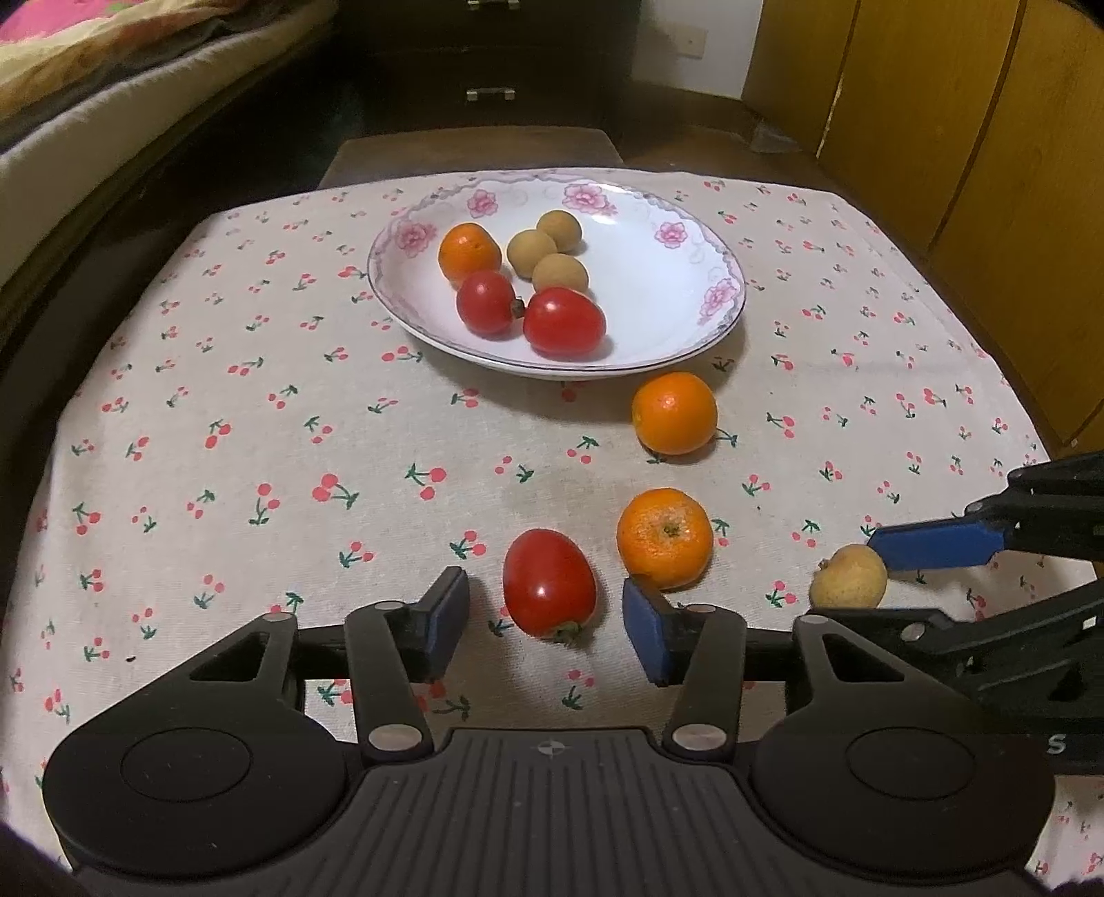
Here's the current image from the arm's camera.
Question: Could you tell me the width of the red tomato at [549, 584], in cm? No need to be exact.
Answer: Something like 3 cm.

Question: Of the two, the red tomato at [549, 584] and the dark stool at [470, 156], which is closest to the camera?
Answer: the red tomato

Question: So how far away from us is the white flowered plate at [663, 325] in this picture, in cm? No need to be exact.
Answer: Somewhere near 25 cm.

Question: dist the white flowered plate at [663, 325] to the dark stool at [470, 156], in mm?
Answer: Straight line: 295 mm.

